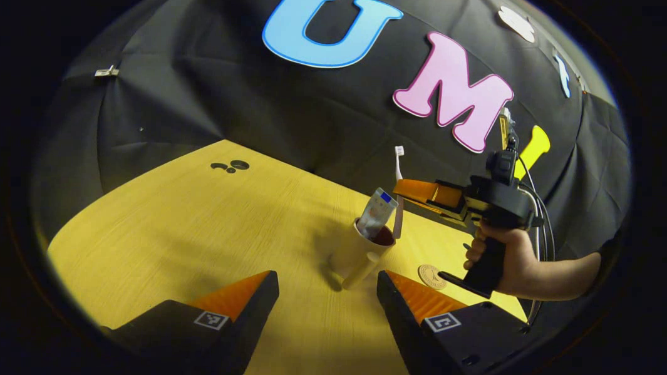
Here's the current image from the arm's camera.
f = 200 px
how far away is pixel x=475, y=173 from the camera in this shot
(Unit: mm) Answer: 543mm
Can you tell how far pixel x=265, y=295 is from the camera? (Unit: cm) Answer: 11.0cm
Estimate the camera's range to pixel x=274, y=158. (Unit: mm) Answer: 594mm
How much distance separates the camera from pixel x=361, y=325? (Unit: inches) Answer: 8.0in
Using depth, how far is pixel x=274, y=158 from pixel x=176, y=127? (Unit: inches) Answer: 13.7in
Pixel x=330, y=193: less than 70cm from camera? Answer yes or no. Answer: yes
